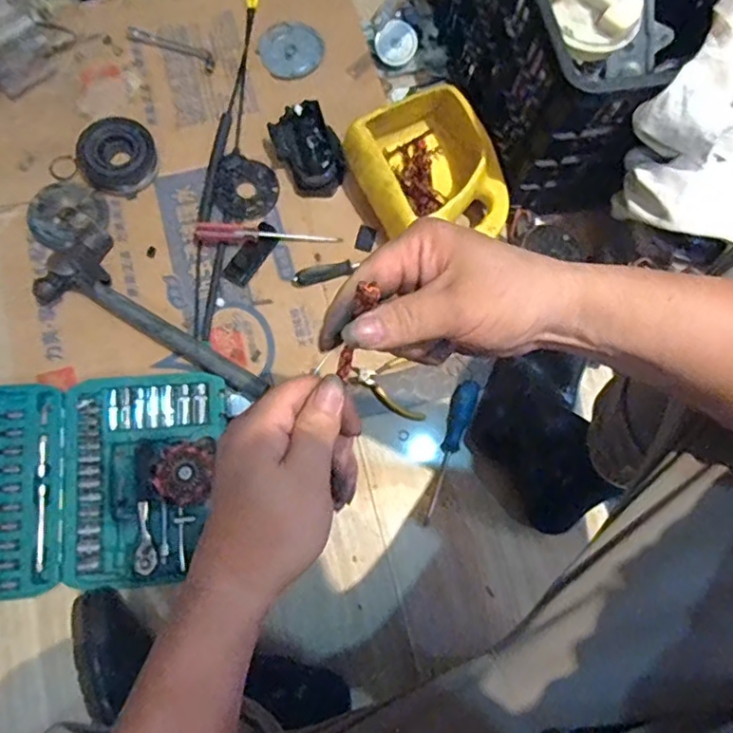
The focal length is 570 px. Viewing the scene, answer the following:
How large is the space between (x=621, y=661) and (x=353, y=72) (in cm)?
85.5

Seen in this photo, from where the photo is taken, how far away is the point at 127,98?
873 mm

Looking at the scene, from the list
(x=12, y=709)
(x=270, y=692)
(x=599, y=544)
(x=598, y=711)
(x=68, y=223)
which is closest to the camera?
(x=598, y=711)

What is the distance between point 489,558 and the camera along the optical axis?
0.738 m

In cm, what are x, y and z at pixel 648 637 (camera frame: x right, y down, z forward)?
(17.8, 17.1, 36.2)

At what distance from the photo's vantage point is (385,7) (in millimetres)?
774

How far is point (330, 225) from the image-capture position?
0.824 metres

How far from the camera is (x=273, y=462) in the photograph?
27.6 cm

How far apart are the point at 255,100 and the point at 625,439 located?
2.336 feet

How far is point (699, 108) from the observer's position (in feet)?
2.010

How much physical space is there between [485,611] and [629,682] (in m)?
0.386

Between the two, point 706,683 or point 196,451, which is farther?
point 196,451

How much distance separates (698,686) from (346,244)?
0.641 m

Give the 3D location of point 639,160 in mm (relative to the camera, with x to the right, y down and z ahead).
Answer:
(350, -264, 737)

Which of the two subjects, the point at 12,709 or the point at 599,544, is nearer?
the point at 599,544

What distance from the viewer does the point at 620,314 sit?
298 mm

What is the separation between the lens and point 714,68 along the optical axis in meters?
0.615

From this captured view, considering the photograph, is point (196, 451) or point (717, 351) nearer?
point (717, 351)

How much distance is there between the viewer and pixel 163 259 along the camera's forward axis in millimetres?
809

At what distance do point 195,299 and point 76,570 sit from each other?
369 millimetres

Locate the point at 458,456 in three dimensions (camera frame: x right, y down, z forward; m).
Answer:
(0.122, 0.120, 0.767)

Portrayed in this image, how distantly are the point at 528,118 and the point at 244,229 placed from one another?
15.96 inches

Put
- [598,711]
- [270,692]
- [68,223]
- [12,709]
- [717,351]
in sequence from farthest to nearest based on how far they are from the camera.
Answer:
1. [68,223]
2. [12,709]
3. [270,692]
4. [598,711]
5. [717,351]
